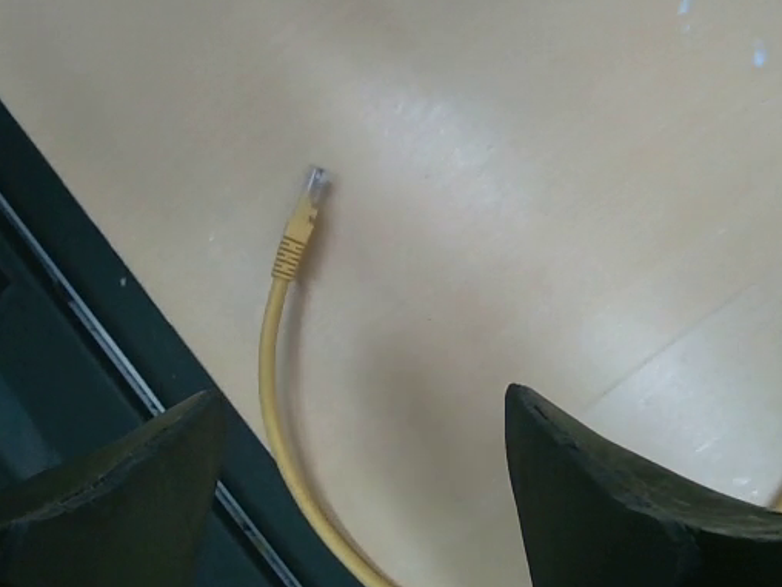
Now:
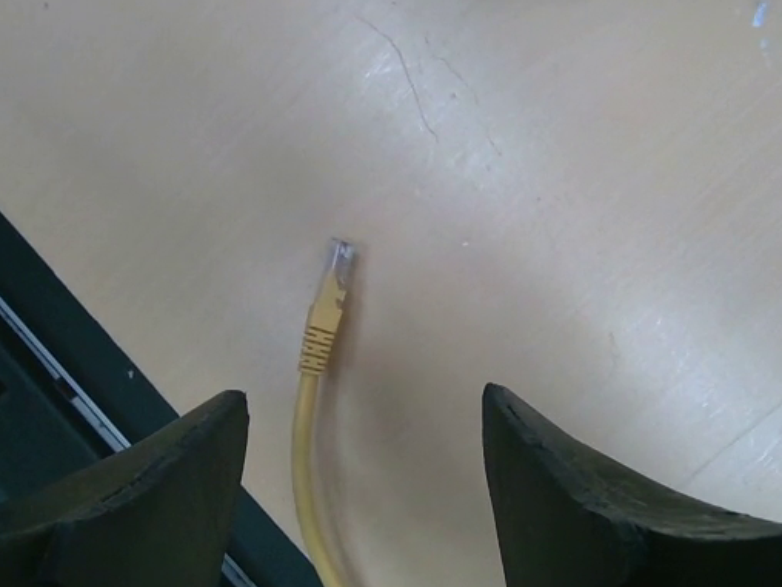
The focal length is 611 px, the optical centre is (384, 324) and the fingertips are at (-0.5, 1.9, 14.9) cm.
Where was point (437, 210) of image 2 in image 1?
[403, 148]
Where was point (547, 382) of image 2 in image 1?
[486, 304]
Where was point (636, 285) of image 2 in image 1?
[567, 225]
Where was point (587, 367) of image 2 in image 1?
[520, 294]
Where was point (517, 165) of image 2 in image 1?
[474, 117]
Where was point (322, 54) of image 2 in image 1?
[311, 11]
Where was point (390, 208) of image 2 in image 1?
[362, 144]
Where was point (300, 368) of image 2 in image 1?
[274, 273]
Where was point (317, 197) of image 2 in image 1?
[299, 130]
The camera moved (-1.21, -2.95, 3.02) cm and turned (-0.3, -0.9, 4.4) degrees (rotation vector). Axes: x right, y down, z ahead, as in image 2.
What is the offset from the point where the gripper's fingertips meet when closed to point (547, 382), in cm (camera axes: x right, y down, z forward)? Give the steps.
Same point in image 1: (486, 304)
Lens distortion: small
Corrected for the turn = (486, 304) rotated by (0.3, 0.9, -4.4) degrees = (494, 293)
Shift in y = 293 - 382 = -89 px
Pixels from centre = 293 - 324 = -31 px
Depth = (focal length · move down - pixels from centre · move ahead) / shift = (611 · (-2.95) - (-31) · 3.02) / (-89) = (-1802.45 - (-93.62)) / (-89) = -1708.83 / (-89) = 19.2 cm
Right of the camera = (x - centre x) · depth / focal length = (547 - 384) · 19.2 / 611 = 5.1 cm
Down from the camera = (y - centre y) · depth / focal length = (382 - 324) · 19.2 / 611 = 1.8 cm
From the fingertips = (right, down, depth) - fingertips = (5.1, 1.8, 19.2) - (-0.5, 1.9, 14.9) = (5.6, -0.1, 4.3) cm
Between the fingers? no
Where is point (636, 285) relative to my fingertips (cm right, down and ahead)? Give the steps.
Same point in image 1: (567, 225)
Lens distortion: small
Corrected for the turn = (567, 225) rotated by (0.3, 0.9, -4.4) degrees = (569, 207)
Shift in y = 207 - 285 = -78 px
Pixels from centre = 207 - 324 = -117 px
Depth = (focal length · move down - pixels from centre · move ahead) / shift = (611 · (-2.95) - (-117) · 3.02) / (-78) = (-1802.45 - (-353.34)) / (-78) = -1449.11 / (-78) = 18.6 cm
Right of the camera = (x - centre x) · depth / focal length = (636 - 384) · 18.6 / 611 = 7.7 cm
Down from the camera = (y - centre y) · depth / focal length = (285 - 324) · 18.6 / 611 = -1.2 cm
From the fingertips = (right, down, depth) - fingertips = (7.7, -1.2, 18.6) - (-0.5, 1.9, 14.9) = (8.2, -3.1, 3.7) cm
Between the fingers? no
